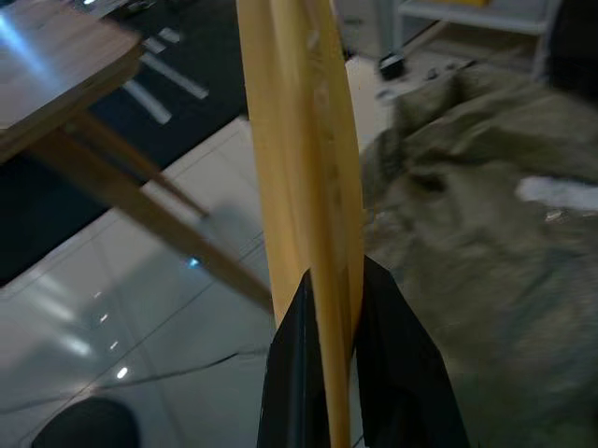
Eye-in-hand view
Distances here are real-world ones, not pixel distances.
Input: Please give distance of pixel (482, 109) from pixel (555, 206). Roughly is fine. Tell me briefly.
Output: I'd say 16 centimeters.
Input: What's the camera's distance to pixel (508, 99)? Roughly is fine. Tell me briefly.
Output: Depth: 51 centimeters.
Input: Is pixel (548, 418) or is pixel (61, 116) the farther one from the camera? Tell me briefly.
Output: Pixel (61, 116) sits farther back.
Input: What distance is pixel (540, 180) from the camera at? Roughly is fine. Tell me briefly.
Output: That's 47 centimeters.
Input: Figure out whether pixel (482, 109) or pixel (555, 206) is nearer the camera. Tell me briefly.
Output: Should be pixel (555, 206).
Input: i need the depth for pixel (555, 147)
Roughly is fine. Tell me briefly.
Output: Around 46 centimeters.
